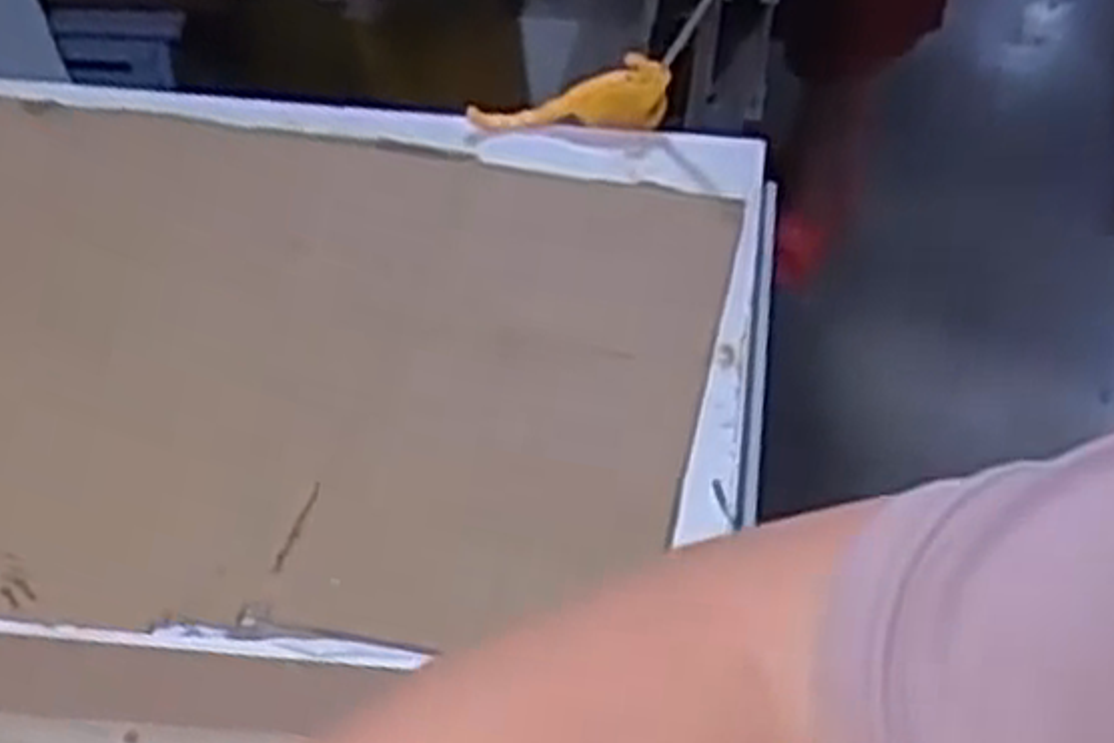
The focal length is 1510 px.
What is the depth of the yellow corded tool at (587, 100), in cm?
98.7
